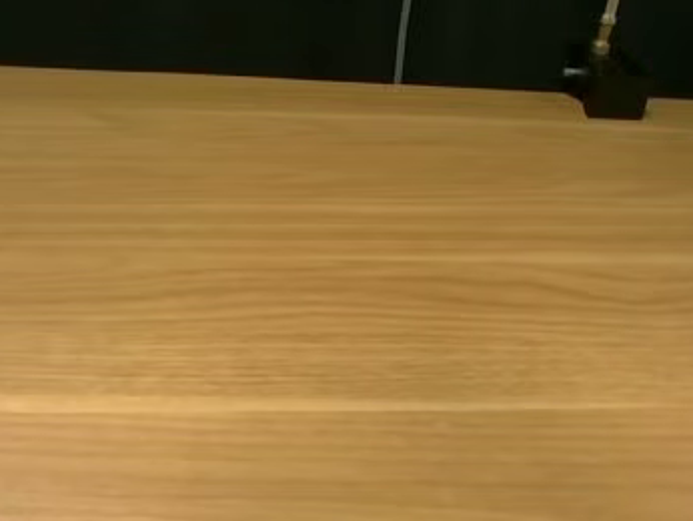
Need depth of pixel 9,75 from the camera.

Estimated at 561 mm.

Judging from the image, how far is pixel 15,157 from pixel 123,179?

71 mm

Checking: how far is pixel 123,179 from my camera right now?

It's 451 mm away.

Pixel 79,107 is how far from the camera?

Looks like 526 mm.

Looking at this photo, is pixel 261,59 farther from the camera than pixel 657,411?

yes

So which is further, pixel 15,157 or pixel 161,7?

The more distant is pixel 161,7.

Taking depth into account, what's the distance between pixel 9,75 and pixel 261,59?

It's about 222 mm.

